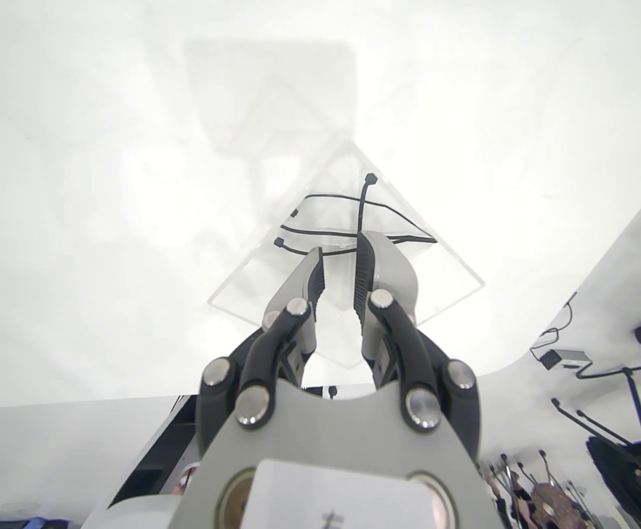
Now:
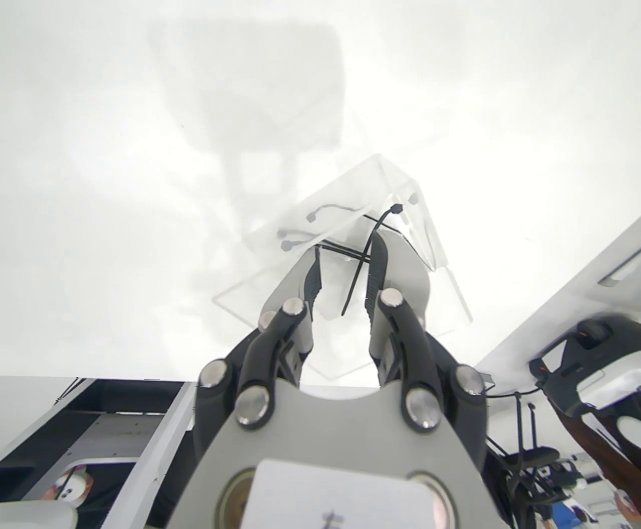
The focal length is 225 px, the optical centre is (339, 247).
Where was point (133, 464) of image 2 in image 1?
hidden
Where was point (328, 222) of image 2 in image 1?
[316, 221]
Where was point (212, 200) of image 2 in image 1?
[216, 226]
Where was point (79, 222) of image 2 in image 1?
[132, 265]
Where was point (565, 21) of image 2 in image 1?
out of view
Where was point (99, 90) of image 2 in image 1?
[117, 165]
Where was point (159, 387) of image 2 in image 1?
hidden
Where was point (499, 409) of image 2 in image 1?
[605, 391]
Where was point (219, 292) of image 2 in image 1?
[246, 302]
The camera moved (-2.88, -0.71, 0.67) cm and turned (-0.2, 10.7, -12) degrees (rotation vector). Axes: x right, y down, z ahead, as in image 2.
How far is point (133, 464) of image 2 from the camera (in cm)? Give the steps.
Match in image 1: hidden, so can't triangulate
Depth ≈ 45.7 cm
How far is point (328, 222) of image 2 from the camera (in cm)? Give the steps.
Match in image 1: (316, 221)
Lens distortion: small
With the camera's turn undone = (316, 221) rotated by (0.2, -10.7, 12) degrees = (279, 210)
Shift in x = 279 − 328 = -49 px
Pixels from centre = 279 − 339 = -60 px
Depth = (focal length × move right − pixels from centre × move ahead) / shift = (225 × (-2.88) − (-60) × 0.67) / (-49) = (-648 − (-40.2)) / (-49) = -607.8 / (-49) = 12.4 cm
